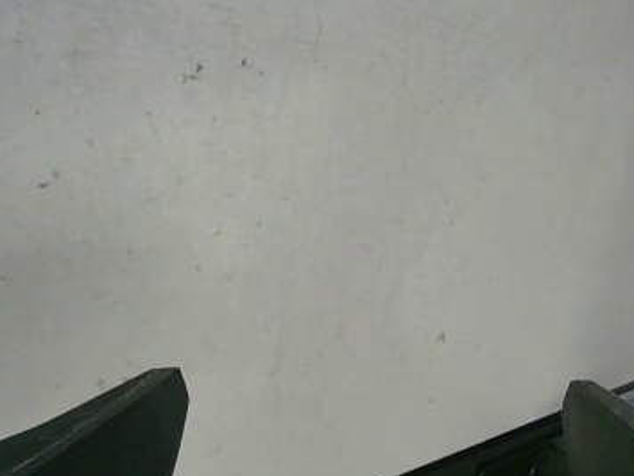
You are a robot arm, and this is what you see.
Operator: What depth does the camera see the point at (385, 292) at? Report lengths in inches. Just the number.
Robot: 17.6
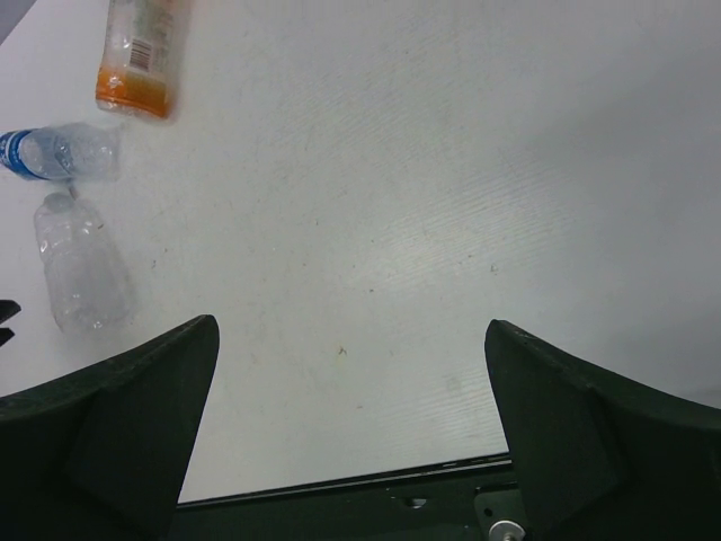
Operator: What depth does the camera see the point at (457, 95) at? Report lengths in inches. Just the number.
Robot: 13.0
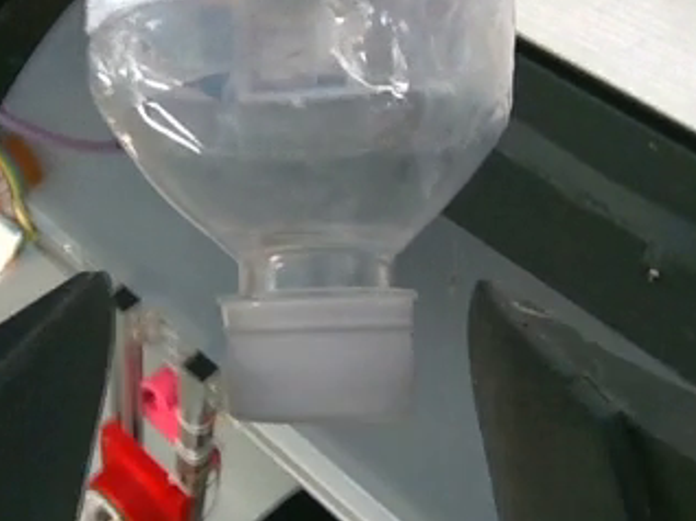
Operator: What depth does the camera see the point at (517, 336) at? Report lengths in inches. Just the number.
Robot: 4.7
